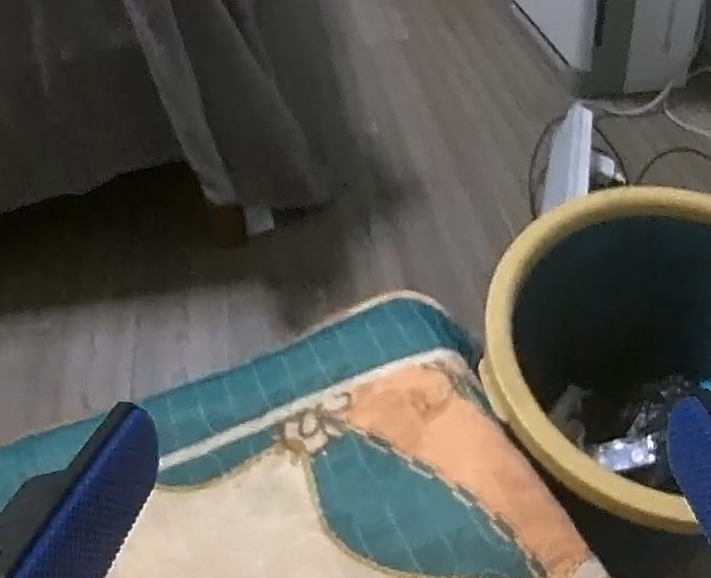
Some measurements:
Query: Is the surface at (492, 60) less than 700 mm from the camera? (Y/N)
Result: N
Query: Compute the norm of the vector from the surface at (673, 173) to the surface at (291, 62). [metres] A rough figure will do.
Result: 0.71 m
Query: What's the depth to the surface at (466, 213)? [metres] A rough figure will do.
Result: 0.82 m
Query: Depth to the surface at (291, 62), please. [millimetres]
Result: 1148 mm
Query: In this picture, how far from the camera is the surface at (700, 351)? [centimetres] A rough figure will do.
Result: 48 cm
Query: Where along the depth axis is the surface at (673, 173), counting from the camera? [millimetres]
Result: 834 mm
